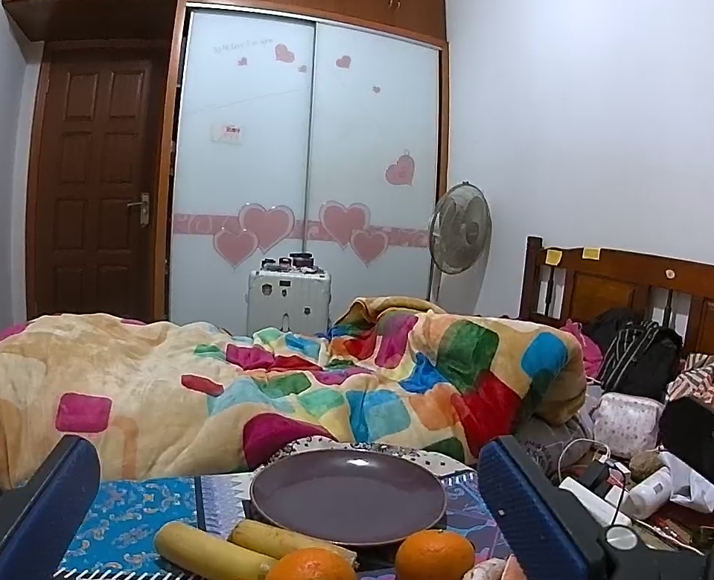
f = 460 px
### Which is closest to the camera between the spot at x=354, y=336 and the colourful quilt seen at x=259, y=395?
the colourful quilt seen at x=259, y=395

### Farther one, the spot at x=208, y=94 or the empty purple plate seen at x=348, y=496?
the spot at x=208, y=94

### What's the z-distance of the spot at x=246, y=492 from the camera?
approx. 43 cm

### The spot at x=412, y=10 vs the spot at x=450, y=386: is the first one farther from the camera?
yep

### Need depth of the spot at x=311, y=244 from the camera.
approx. 235 cm

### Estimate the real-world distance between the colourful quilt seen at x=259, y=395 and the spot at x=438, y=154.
approx. 216 cm

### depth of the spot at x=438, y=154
approx. 255 cm

